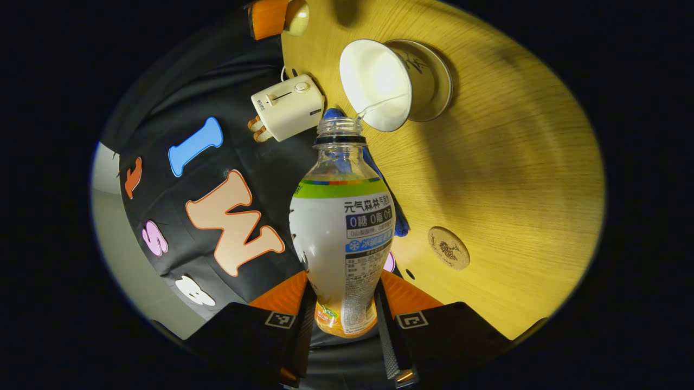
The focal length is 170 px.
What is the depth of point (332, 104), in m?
0.335
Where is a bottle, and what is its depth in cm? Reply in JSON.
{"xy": [340, 207], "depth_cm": 7.3}
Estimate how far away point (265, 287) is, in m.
0.523
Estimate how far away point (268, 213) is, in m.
0.536
